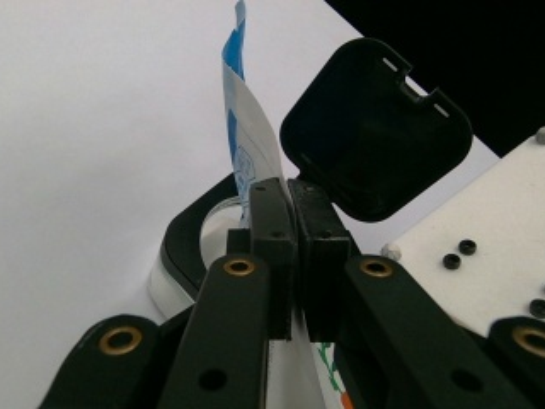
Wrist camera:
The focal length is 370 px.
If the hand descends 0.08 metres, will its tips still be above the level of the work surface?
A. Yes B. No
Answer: A
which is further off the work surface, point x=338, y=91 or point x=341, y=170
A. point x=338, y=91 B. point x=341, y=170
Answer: A
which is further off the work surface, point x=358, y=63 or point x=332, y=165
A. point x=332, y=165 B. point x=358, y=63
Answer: B
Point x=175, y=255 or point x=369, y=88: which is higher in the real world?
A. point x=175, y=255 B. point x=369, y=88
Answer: B
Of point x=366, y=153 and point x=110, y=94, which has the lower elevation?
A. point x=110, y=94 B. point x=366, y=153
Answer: A
